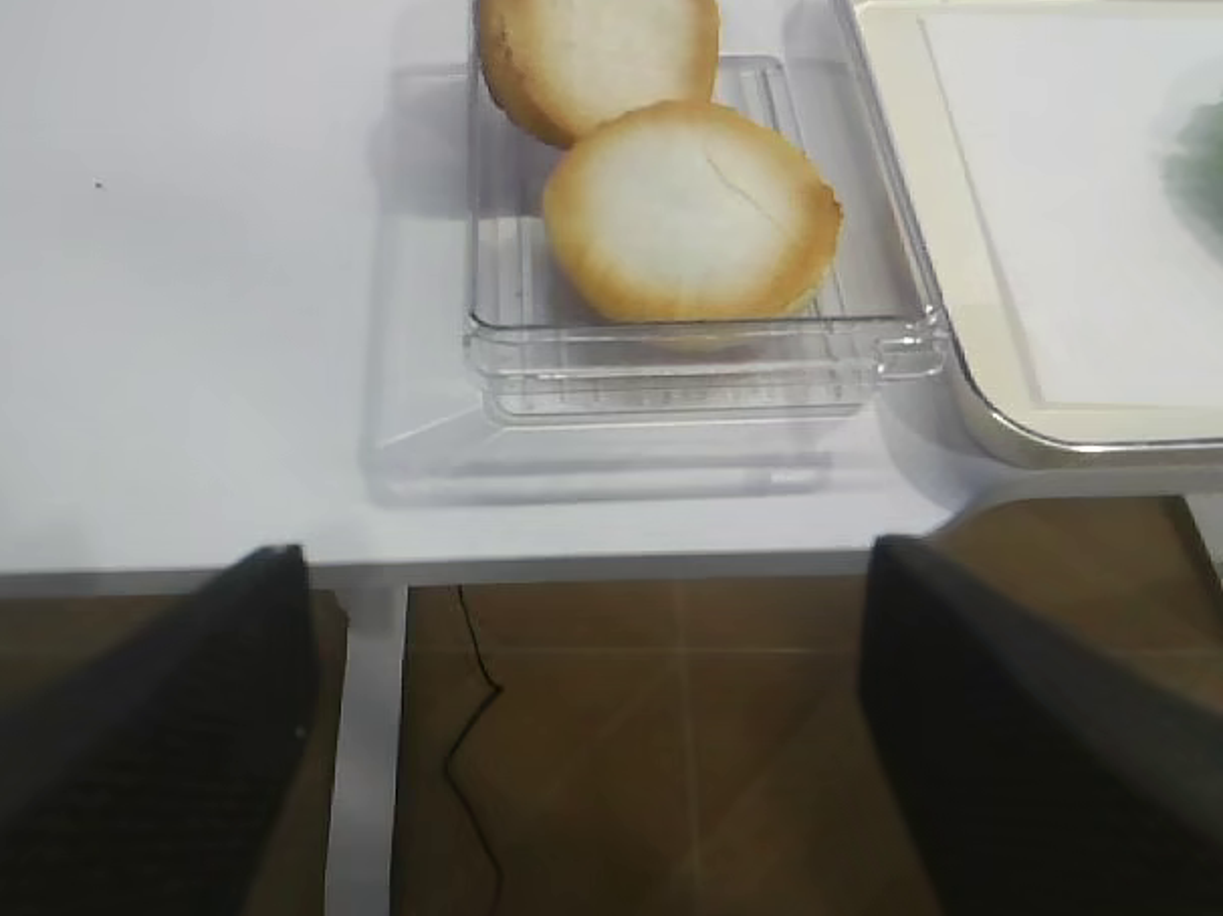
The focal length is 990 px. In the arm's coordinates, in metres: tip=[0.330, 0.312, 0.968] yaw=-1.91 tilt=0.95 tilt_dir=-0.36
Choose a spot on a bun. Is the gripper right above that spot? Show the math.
Bun: pixel (687, 214)
Where the gripper would land: (563, 857)
Offset right in the picture ≈ 0.038 m
Offset up in the picture ≈ 0.183 m
Picture right, in the arm's axes = (cos(yaw), sin(yaw)) = (cos(-1.91), sin(-1.91)) = (-0.333, -0.943)
Picture up, in the arm's axes = (-sin(yaw), cos(yaw)) = (0.943, -0.333)
Move = offset right × picture right + offset up × picture up = 0.038 × (-0.333, -0.943) + 0.183 × (0.943, -0.333) = (0.160, -0.097) m
New position = tip + move = (0.330, 0.312) + (0.160, -0.097) = (0.490, 0.215) m
Length of the move = √(0.160² + (-0.097)²) = 0.187 m
Lined up (within 0.02 m)? 0.187 ≥ 0.02, so no
